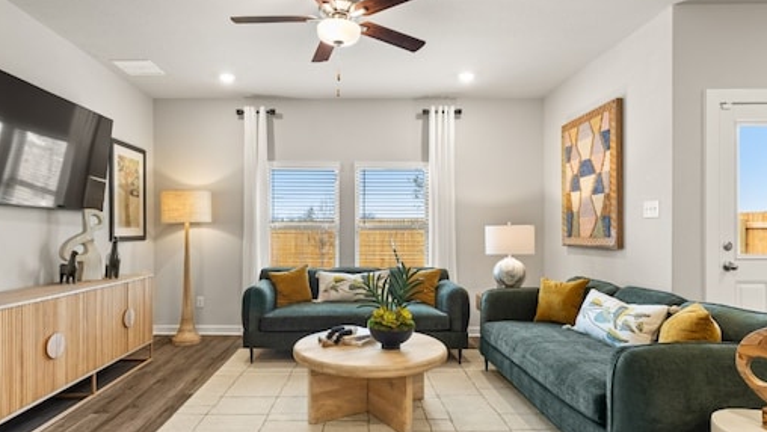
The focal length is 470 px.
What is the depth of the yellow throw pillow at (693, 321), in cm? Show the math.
Edge pixels: (659, 332), (721, 331)
True span ≈ 29.2 cm
Apparent span = √((721 − 659)² + (332 − 331)²) = 62 px
Distance from the camera = focal length × true span ÷ apparent span = 470 × 29.2 ÷ 62 = 221.4 cm
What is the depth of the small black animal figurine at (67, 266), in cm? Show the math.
Edge pixels: (74, 249), (71, 283)
True span ≈ 25.4 cm
Apparent span = √((74 − 71)² + (283 − 249)²) = 34 px
Distance from the camera = focal length × true span ÷ apparent span = 470 × 25.4 ÷ 34 = 351.1 cm
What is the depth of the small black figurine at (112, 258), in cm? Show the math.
Edge pixels: (114, 237), (112, 278)
True span ≈ 34.9 cm
Apparent span = √((114 − 112)² + (278 − 237)²) = 41 px
Distance from the camera = focal length × true span ÷ apparent span = 470 × 34.9 ÷ 41 = 400.1 cm
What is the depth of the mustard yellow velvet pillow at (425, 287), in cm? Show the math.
Edge pixels: (431, 268), (423, 303)
True span ≈ 36.0 cm
Apparent span = √((431 − 423)² + (303 − 268)²) = 36 px
Distance from the camera = focal length × true span ÷ apparent span = 470 × 36.0 ÷ 36 = 470.0 cm
